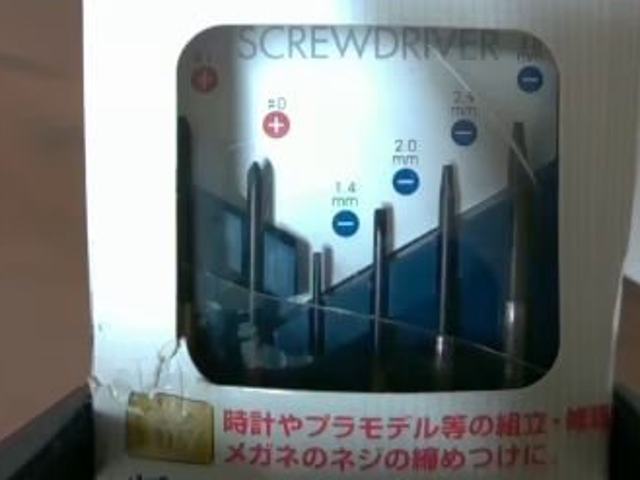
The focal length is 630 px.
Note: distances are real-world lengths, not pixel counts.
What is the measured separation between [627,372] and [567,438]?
38.0 cm

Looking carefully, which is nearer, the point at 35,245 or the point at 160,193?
the point at 160,193

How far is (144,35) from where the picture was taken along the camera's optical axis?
82mm

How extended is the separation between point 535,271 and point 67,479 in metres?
0.066

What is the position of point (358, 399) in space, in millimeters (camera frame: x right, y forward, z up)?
(5, 83, -21)

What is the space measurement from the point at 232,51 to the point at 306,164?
1.8cm

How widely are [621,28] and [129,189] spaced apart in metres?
0.068

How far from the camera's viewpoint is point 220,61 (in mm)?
85

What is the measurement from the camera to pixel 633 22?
0.256 ft

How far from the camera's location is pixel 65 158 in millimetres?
389

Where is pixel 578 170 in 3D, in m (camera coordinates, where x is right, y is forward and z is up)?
(0.034, 0.082, 0.009)

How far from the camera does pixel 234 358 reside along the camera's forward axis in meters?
0.085

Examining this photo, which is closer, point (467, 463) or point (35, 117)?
point (467, 463)

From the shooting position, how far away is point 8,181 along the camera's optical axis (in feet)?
1.245

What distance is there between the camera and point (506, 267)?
84 millimetres

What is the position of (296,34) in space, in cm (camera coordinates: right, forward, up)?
(-0.3, 8.5, 2.8)

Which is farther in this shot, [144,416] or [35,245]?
[35,245]

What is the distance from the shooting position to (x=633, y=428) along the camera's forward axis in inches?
3.26

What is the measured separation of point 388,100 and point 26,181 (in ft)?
1.142

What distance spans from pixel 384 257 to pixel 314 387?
2.0 cm

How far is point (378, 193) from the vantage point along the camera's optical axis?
8.8 cm
